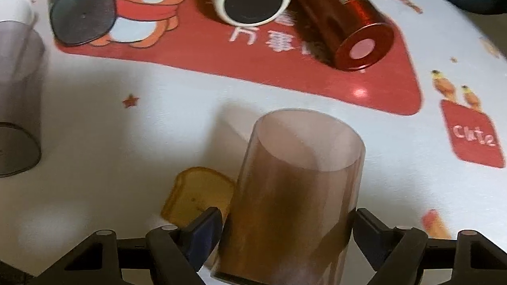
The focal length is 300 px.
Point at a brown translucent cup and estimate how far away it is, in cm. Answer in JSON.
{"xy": [287, 227], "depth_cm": 11.4}
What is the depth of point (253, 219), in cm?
11.8
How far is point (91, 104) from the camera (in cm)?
17.8
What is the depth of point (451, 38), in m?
0.363
